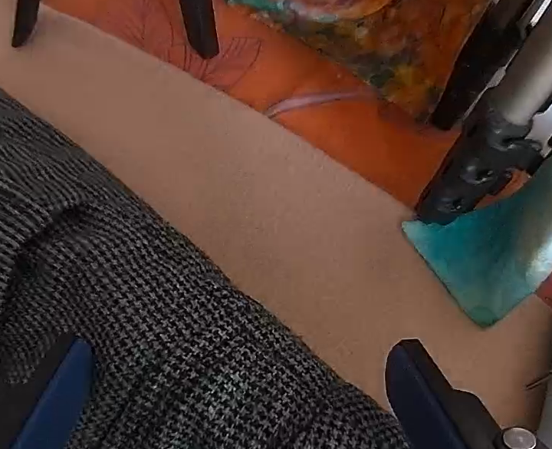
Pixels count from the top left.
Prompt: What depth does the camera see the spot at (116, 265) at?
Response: About 12.9 cm.

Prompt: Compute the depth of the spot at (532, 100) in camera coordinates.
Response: About 13.2 cm.

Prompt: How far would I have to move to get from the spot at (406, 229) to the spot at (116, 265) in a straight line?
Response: About 11.7 cm.

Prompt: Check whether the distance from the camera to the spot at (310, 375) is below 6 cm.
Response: No.

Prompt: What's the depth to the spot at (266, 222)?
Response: About 18.4 cm.

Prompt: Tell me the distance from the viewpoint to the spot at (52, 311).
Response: About 12.5 cm.

